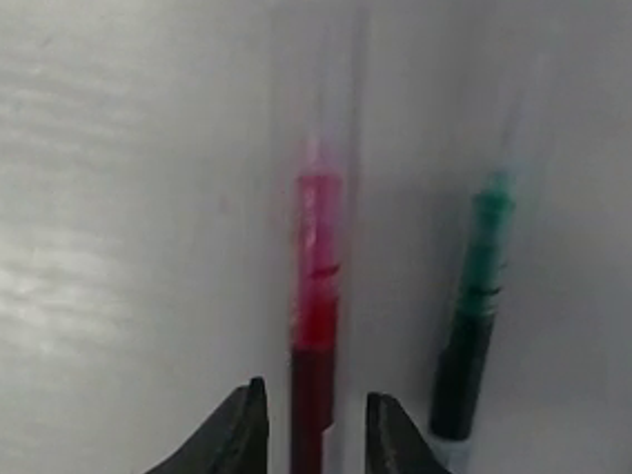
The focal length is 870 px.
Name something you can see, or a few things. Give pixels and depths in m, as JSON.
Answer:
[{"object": "green pen", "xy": [470, 326], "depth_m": 0.174}, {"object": "red pen", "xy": [312, 412], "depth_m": 0.177}]

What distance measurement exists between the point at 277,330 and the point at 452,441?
0.04m

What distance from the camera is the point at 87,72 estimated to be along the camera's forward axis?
161 mm

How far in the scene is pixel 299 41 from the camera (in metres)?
0.16

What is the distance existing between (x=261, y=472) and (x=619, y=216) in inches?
3.65

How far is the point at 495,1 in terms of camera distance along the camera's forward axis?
0.16 metres

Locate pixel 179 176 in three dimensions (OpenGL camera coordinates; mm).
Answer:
(-26, 11, -168)

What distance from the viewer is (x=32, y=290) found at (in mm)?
172

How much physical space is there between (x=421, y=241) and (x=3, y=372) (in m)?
0.09

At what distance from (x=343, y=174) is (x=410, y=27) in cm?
3.0

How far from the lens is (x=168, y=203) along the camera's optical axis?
0.555 ft

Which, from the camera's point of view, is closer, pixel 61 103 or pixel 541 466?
pixel 61 103

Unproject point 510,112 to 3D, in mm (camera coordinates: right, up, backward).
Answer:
(38, 24, -168)

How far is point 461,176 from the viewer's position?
0.562ft

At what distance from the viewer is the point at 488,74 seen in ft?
0.55

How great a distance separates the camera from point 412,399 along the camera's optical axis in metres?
0.18
